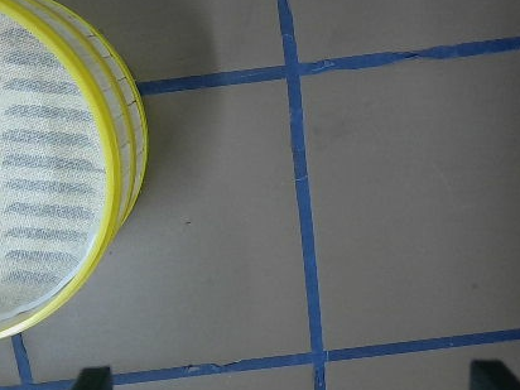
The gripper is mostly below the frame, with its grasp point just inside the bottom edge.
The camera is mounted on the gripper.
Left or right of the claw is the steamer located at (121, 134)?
Left.
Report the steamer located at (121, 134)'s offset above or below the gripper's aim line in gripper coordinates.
5.5 centimetres up.
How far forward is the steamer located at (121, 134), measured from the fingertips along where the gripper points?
19.9 centimetres.
